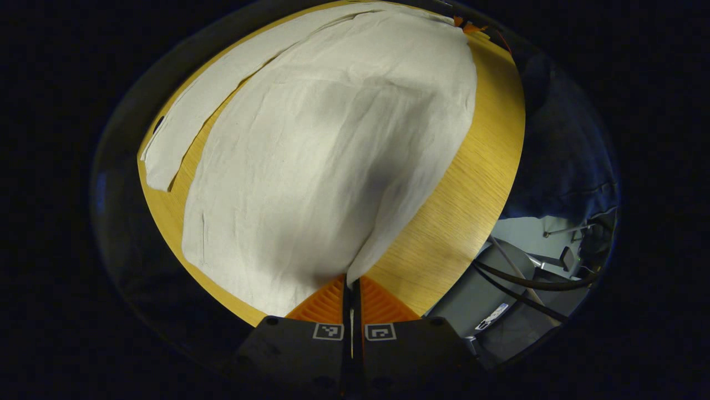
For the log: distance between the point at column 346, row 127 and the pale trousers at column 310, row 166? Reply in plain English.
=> Somewhere around 47mm.
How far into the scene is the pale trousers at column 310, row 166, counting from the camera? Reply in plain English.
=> Roughly 136mm from the viewpoint.
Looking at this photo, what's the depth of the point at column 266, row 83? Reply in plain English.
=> Close to 135mm.
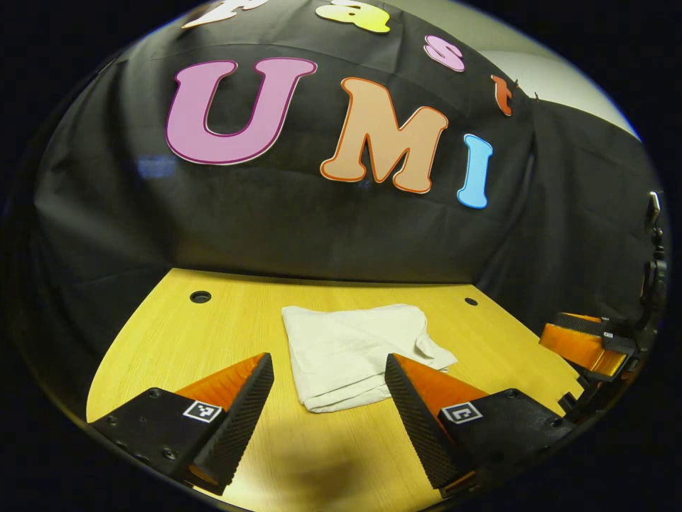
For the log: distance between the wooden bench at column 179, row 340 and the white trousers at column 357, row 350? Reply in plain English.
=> Somewhere around 357mm.
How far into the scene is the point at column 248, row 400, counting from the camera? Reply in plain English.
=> Roughly 87mm from the viewpoint.
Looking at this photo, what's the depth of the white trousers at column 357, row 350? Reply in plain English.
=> Close to 370mm.
